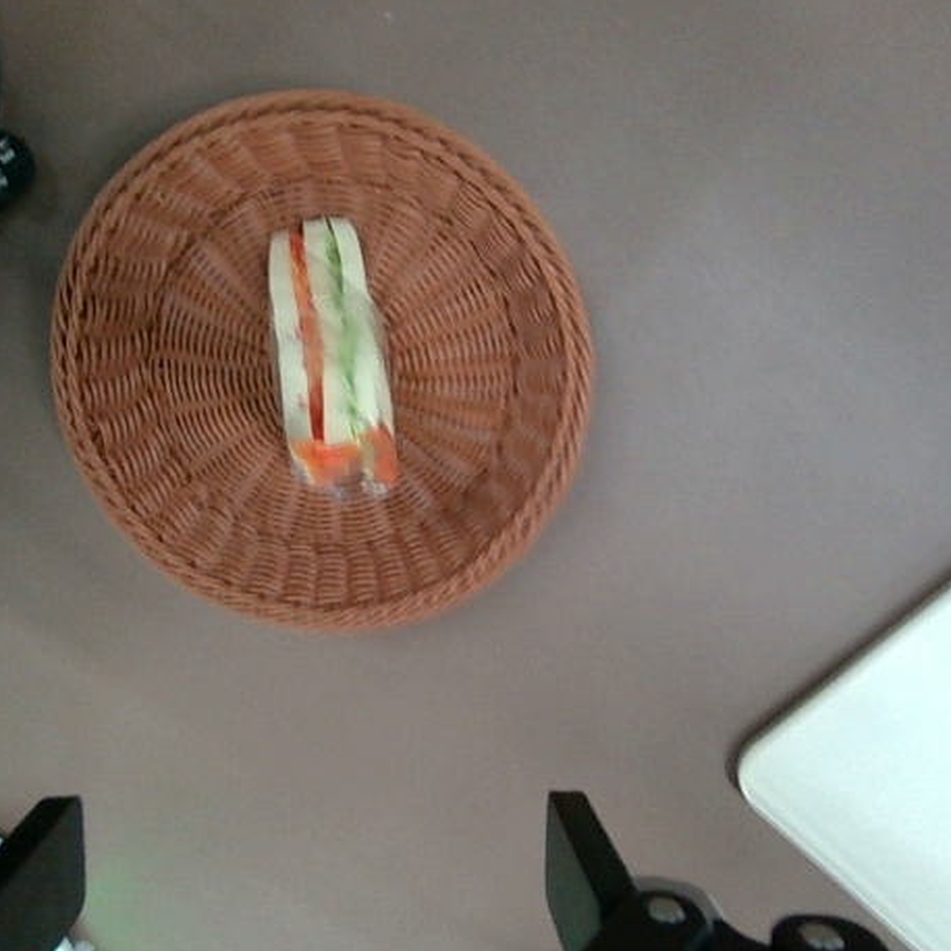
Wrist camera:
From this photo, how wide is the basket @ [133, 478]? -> 29.0 cm.
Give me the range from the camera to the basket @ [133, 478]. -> 47.0 cm.
